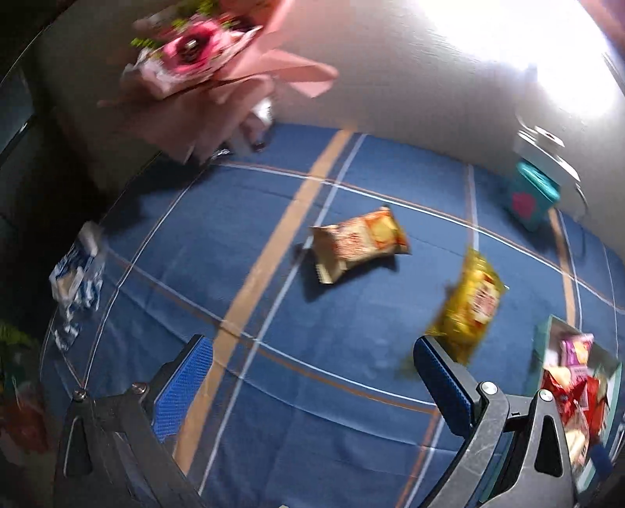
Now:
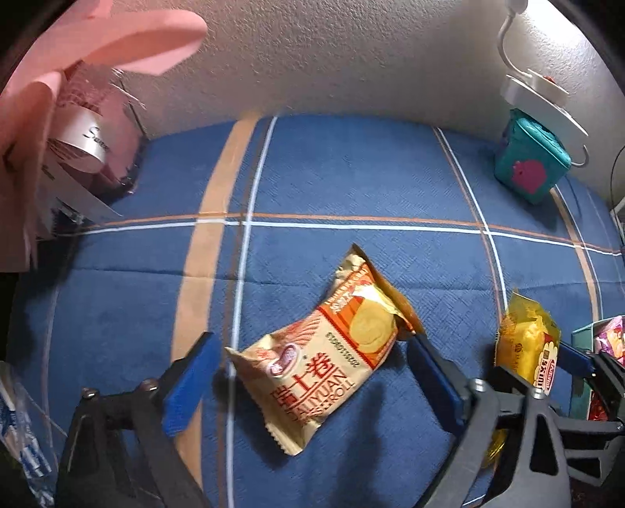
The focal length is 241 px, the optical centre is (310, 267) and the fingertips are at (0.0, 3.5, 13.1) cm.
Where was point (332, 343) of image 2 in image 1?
[362, 230]
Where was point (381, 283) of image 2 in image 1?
[394, 221]
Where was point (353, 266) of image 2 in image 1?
[383, 210]
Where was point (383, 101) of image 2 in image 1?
[433, 139]
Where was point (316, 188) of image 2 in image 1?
[377, 179]
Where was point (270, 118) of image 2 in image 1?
[360, 133]
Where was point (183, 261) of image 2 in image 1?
[294, 193]
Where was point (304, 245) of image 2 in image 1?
[362, 202]
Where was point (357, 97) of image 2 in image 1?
[416, 133]
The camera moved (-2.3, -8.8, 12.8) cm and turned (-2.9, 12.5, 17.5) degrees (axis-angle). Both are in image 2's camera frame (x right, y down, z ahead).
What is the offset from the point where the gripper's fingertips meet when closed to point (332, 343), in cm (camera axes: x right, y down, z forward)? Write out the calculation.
Same point in image 1: (362, 230)
Lens distortion: small
Corrected for the turn = (362, 230) rotated by (2.9, -12.5, -17.5) degrees = (294, 212)
Parallax in y = 212 - 343 = -131 px
Pixels from centre = 212 - 267 = -55 px
Depth = (focal length · move down - pixels from centre · move ahead) / parallax = (241 · (-8.8) - (-55) · 12.8) / (-131) = (-2120.8 - (-704)) / (-131) = -1416.8 / (-131) = 10.8 cm
Right of the camera = (x - centre x) · depth / focal length = (332 - 310) · 10.8 / 241 = 1.0 cm
Down from the camera = (y - centre y) · depth / focal length = (343 - 267) · 10.8 / 241 = 3.4 cm
Offset = (right, down, depth) - fingertips = (1.0, 3.4, 10.8) - (0.0, 3.5, 13.1) = (1.0, -0.1, -2.3) cm
Between the fingers? yes
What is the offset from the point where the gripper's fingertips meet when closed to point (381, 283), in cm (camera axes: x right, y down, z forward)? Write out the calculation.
Same point in image 1: (394, 221)
Lens distortion: too large to triangulate
Depth ≈ 12.5 cm
Right of the camera = (x - centre x) · depth / focal length = (381 - 310) · 12.5 / 241 = 3.7 cm
Down from the camera = (y - centre y) · depth / focal length = (283 - 267) · 12.5 / 241 = 0.8 cm
Offset = (right, down, depth) - fingertips = (3.7, 0.8, 12.5) - (0.0, 3.5, 13.1) = (3.7, -2.7, -0.6) cm
Between the fingers? no
